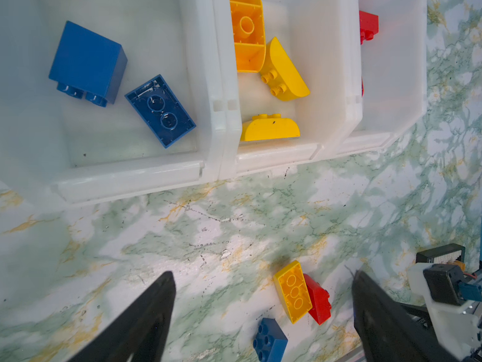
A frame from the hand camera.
**Question:** Reading the picture like a line of English text, which of the blue lego near (89, 62) or the blue two-stud brick near (269, 341) would you reach first?
**Answer:** the blue lego

**Question:** With focus locked on the small red two-stud plastic brick near (319, 312), does the blue lego near (89, 62) sit behind the focus or in front of the focus?
**Answer:** in front of the focus

**Question:** Suppose the blue lego near (89, 62) leans over sideways onto the yellow brick near (290, 283). Which side of the blue lego near (89, 62) should be propped, left or right, camera's view?
**Answer:** right

**Question:** Looking from the bottom of the picture upward, is the blue lego near (89, 62) seen earlier than the yellow brick near (290, 283)?
**Answer:** no

